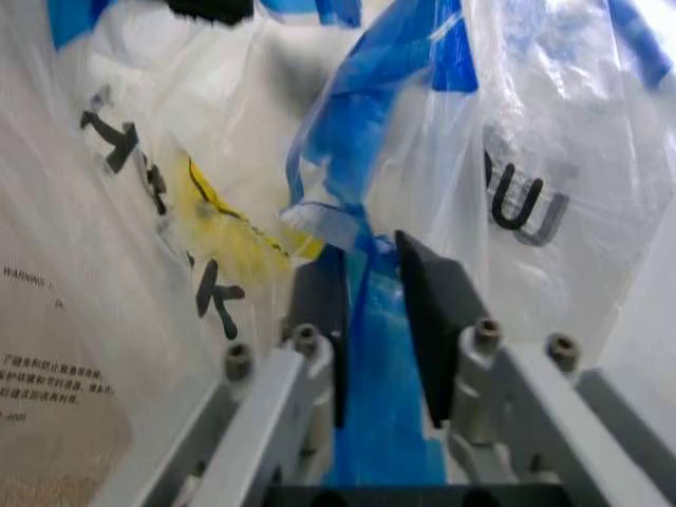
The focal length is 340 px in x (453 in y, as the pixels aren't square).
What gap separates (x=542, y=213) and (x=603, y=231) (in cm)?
3.4

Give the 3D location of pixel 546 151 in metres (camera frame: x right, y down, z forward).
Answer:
(0.131, -0.049, 0.210)

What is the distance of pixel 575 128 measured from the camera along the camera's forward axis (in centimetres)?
20.3

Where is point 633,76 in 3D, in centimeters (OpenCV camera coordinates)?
(16.6, -7.5, 18.8)

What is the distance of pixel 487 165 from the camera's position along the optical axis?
0.23 metres

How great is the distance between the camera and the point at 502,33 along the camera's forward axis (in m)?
0.21

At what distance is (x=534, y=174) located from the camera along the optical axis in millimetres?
214

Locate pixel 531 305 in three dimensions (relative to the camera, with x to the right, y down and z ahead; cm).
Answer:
(13.1, 2.5, 22.6)

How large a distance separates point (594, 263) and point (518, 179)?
5.9 cm

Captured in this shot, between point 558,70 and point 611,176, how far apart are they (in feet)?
0.18

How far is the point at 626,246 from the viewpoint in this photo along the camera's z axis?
0.659ft

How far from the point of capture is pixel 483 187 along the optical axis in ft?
0.75

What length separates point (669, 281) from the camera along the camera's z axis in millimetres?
208

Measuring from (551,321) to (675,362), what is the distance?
0.07 metres

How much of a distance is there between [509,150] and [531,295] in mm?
73

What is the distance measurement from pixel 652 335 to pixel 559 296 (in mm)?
60

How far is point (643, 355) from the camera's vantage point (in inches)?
8.64

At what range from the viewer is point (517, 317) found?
9.07 inches
